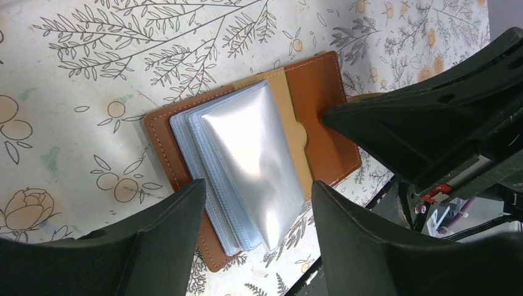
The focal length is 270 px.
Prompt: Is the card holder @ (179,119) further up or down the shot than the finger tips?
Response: Up

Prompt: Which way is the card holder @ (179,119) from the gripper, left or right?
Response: left

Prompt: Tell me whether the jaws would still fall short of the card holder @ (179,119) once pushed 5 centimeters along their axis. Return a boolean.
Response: False

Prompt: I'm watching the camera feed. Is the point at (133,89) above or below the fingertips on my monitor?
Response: Above

